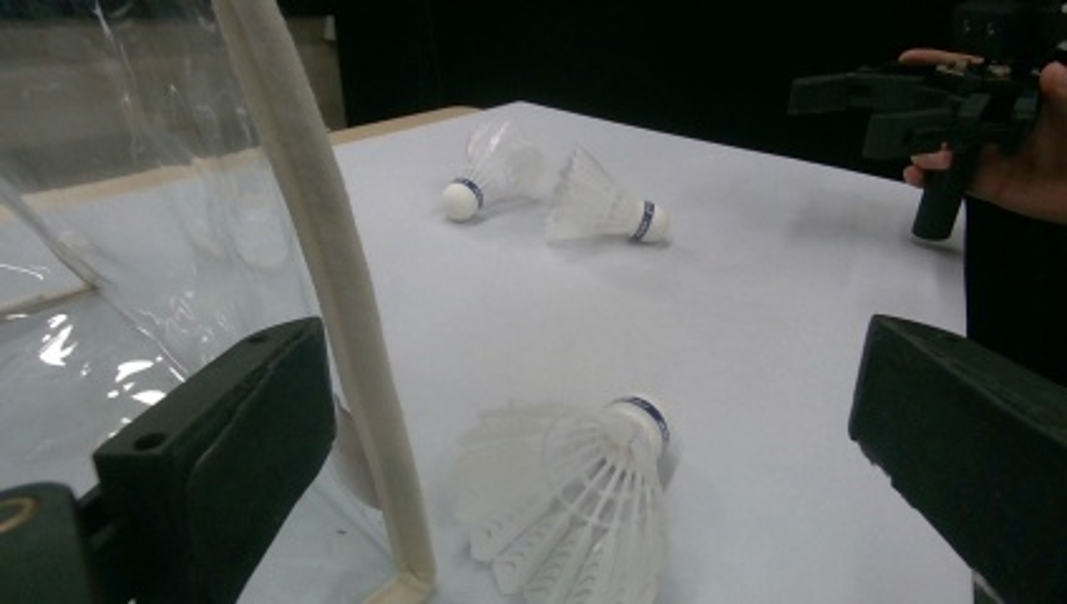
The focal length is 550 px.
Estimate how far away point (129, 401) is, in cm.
20.8
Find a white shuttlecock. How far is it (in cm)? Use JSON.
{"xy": [564, 469], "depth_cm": 20.2}
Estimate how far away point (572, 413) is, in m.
0.226
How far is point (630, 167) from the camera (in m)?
0.505
